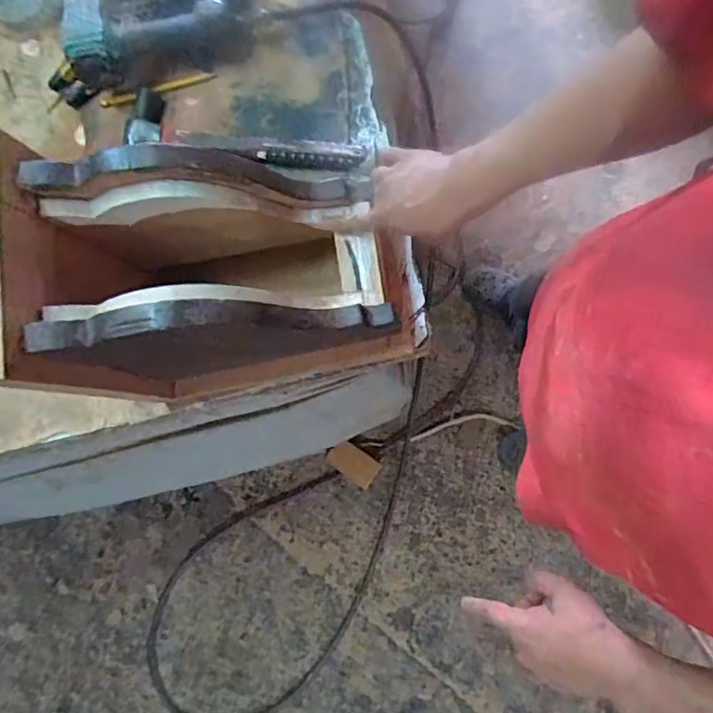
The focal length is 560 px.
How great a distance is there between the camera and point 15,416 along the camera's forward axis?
75.2 centimetres

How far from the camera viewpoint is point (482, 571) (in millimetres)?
1337

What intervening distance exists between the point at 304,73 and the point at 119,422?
497 millimetres

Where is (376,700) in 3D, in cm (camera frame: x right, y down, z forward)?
(6.0, 78.6, 135.1)

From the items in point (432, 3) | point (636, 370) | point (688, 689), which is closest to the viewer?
point (636, 370)

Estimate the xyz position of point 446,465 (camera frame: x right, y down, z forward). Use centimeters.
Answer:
(23.3, 26.6, 138.6)

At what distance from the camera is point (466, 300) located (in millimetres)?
1424

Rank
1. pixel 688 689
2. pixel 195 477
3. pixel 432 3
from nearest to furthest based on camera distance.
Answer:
pixel 688 689 → pixel 195 477 → pixel 432 3

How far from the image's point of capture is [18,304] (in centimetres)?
48.0

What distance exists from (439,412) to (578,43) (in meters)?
1.084

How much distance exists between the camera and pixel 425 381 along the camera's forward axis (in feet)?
4.566

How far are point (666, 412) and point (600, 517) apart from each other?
156 millimetres

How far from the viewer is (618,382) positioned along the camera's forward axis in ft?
1.041

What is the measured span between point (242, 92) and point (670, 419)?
0.694 m

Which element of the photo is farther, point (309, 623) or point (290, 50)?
point (309, 623)

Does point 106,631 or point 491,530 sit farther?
point 106,631

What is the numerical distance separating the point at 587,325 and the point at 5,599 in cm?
164.2

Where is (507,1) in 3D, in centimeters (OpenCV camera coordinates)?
(42.2, -98.1, 145.8)

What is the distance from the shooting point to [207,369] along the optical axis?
0.651 meters

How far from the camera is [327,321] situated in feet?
1.857

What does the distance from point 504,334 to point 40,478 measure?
1.004 meters

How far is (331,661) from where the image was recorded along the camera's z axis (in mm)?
1373
